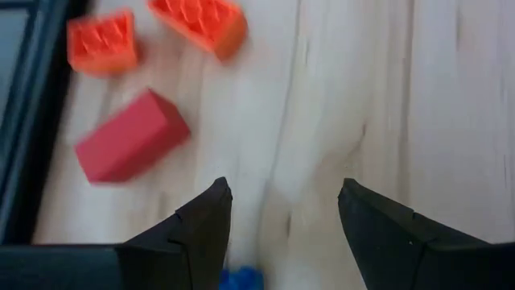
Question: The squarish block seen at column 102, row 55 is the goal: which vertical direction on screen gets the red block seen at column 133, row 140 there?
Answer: up

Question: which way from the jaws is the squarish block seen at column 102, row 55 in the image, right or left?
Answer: left

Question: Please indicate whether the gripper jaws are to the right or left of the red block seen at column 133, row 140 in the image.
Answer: right

